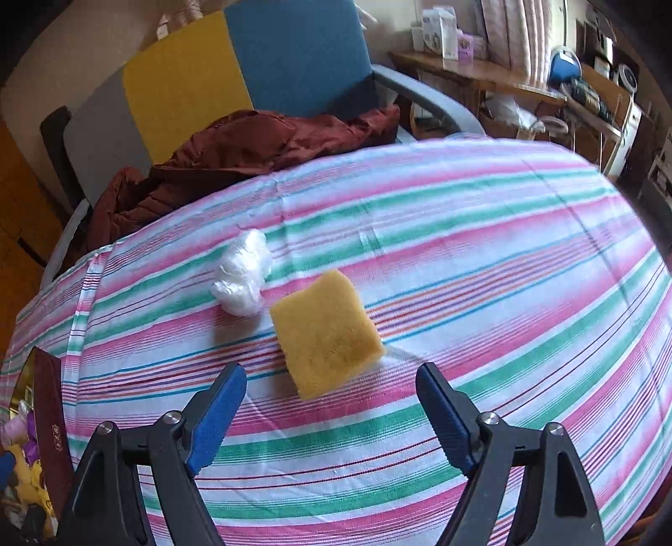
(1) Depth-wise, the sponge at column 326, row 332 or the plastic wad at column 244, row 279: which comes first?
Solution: The sponge is nearer the lens.
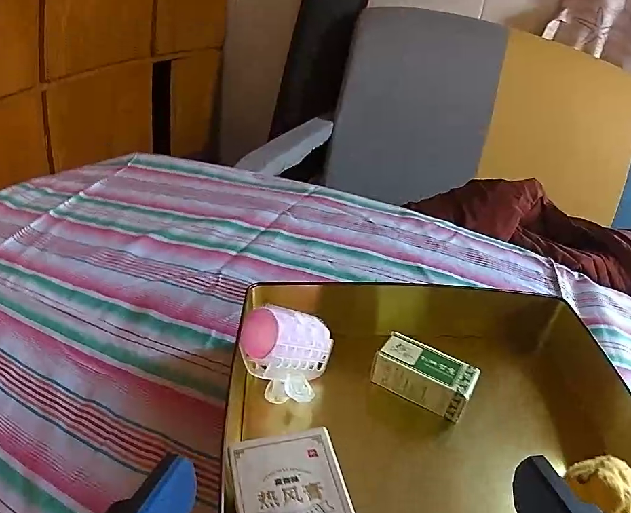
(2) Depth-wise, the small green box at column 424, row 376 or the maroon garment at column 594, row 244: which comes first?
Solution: The small green box is nearer the lens.
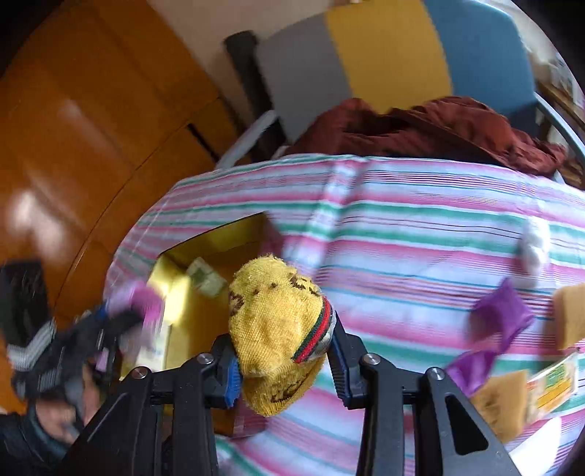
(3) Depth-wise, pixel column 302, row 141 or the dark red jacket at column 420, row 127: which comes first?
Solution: The dark red jacket at column 420, row 127 is nearer the lens.
